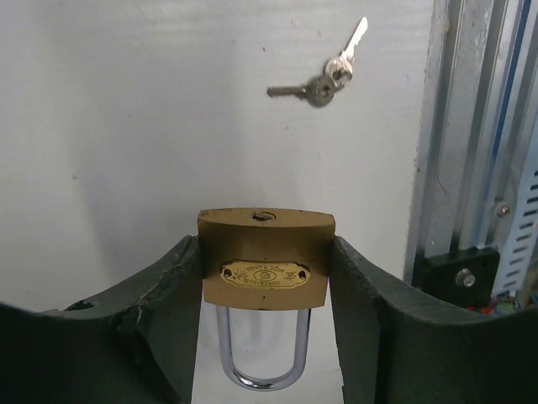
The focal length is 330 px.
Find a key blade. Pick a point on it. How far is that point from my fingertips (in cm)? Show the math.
Where the fingertips would meet: pixel (269, 245), depth ~ 14.9 cm
Key blade: pixel (348, 54), depth ~ 16.4 cm
Ahead = object depth - fingertip depth = 16.4 - 14.9 = 1.5 cm
Right of the fingertips ~ 3.9 cm
Down from the fingertips ~ -9.3 cm
Distance = sqrt(ahead**2 + right**2 + down**2) = sqrt(1.5**2 + 3.9**2 + (-9.3)**2) = 10.2 cm
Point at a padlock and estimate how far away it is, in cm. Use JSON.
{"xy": [266, 257], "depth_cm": 13.5}
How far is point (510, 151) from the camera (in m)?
0.22
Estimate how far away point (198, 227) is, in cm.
13.6
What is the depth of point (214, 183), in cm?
17.1
